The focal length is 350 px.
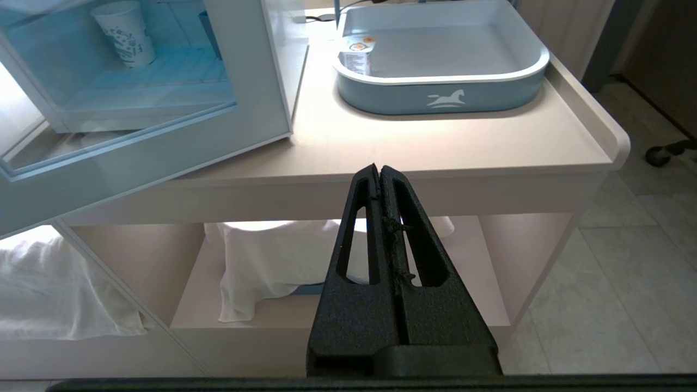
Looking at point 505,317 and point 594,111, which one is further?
point 505,317

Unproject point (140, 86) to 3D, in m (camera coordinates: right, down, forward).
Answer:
(-0.347, -0.185, 0.583)

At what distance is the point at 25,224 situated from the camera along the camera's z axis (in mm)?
442

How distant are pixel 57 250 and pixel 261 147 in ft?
2.207

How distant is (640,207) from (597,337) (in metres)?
0.689

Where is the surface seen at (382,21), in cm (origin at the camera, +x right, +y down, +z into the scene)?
(7.4, -39.3, 78.5)

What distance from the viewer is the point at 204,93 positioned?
551 mm

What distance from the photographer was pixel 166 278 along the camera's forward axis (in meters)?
0.877

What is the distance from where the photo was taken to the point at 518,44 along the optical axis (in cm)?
65.8

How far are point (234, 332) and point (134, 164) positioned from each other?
57.7 centimetres

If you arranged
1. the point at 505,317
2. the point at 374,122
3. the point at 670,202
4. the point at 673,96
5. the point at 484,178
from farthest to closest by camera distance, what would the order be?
1. the point at 673,96
2. the point at 670,202
3. the point at 505,317
4. the point at 374,122
5. the point at 484,178

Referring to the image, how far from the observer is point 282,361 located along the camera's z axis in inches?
40.54

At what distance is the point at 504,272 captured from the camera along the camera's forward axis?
0.858 metres

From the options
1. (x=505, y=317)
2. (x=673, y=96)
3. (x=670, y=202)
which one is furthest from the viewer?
(x=673, y=96)

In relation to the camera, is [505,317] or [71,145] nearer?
[71,145]

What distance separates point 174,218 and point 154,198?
48mm

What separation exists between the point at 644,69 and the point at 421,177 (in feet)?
7.852

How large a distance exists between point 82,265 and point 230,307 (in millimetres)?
361

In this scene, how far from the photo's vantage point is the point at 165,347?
967mm

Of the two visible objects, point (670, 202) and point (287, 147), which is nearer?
point (287, 147)

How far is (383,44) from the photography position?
75.0cm

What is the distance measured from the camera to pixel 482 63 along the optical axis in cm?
67.3

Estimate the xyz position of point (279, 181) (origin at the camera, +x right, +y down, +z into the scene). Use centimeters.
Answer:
(-9.7, -2.2, 49.3)
